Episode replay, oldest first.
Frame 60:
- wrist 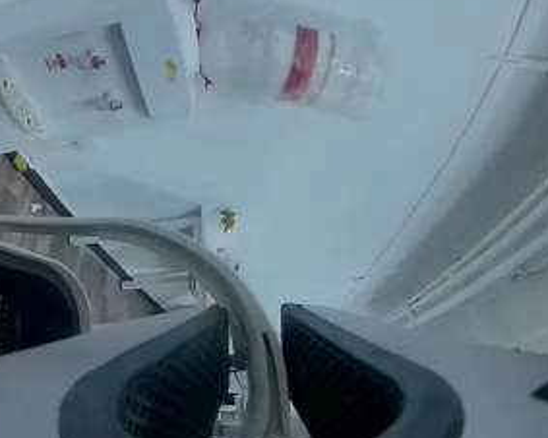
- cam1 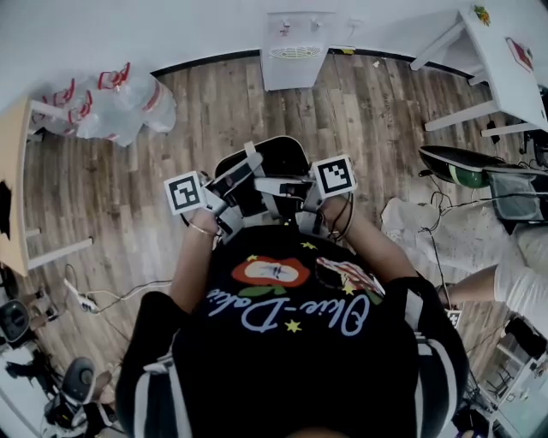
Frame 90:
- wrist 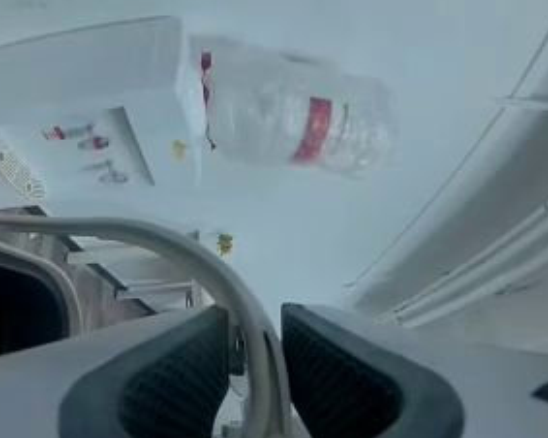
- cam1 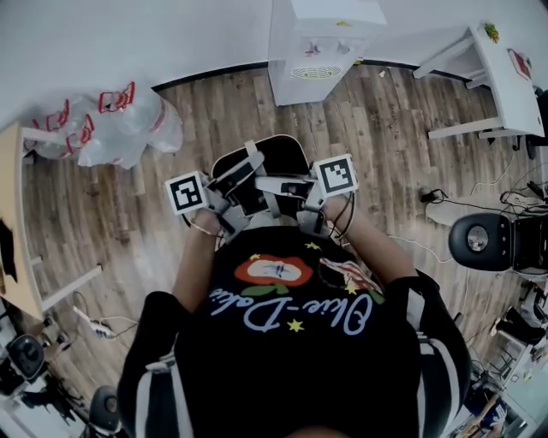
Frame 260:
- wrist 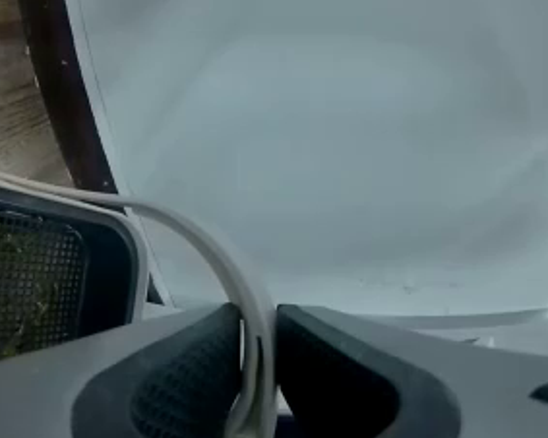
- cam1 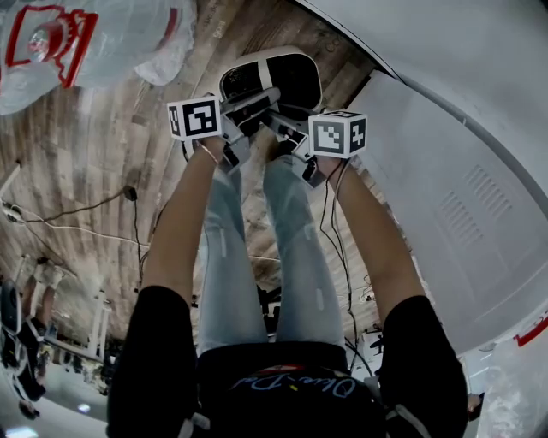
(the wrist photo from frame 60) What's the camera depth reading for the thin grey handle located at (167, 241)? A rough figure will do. The thin grey handle located at (167, 241) is at a depth of 13 cm.
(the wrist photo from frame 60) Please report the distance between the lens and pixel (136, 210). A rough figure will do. Pixel (136, 210) sits 132 cm from the camera.
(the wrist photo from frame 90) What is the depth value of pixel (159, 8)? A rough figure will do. The range from the camera to pixel (159, 8) is 50 cm.
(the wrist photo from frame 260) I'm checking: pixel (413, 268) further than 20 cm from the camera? yes
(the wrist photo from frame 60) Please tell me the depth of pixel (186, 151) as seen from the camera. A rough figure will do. From the lens, pixel (186, 151) is about 109 cm away.
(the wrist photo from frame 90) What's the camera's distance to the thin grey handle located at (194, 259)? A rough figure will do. The distance between the lens and the thin grey handle located at (194, 259) is 13 cm.
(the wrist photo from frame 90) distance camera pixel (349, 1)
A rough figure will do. The depth at pixel (349, 1) is 58 cm.
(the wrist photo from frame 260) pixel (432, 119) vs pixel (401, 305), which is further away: Depth comparison of pixel (432, 119) and pixel (401, 305): the farther is pixel (401, 305).
